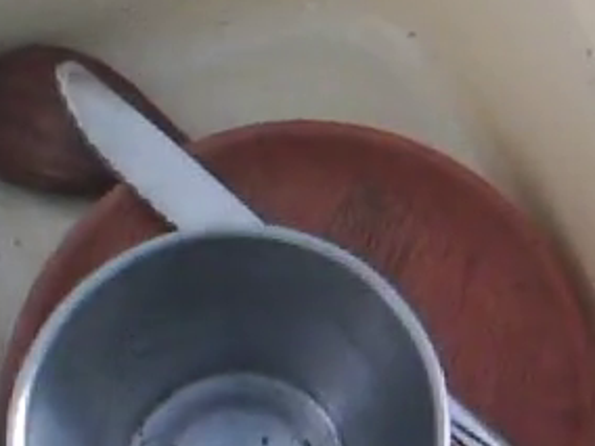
Depth ordering question: the point at x=239, y=187 in front of the point at x=133, y=365 relative to the camera? Return a boolean. Answer: false
The point at x=436, y=300 to the point at x=332, y=440, how far? Answer: 4.8 centimeters
I'm wondering how far the point at x=133, y=365 is from the point at x=258, y=338. Answer: 2.8 centimeters
Estimate depth: the point at x=99, y=398. Answer: 22.7 centimeters
How far does the point at x=501, y=430 lie from the point of view of this shot? Answer: 25.4 centimeters
What depth does the camera see the point at x=332, y=440 at? Answer: 24.9 centimeters
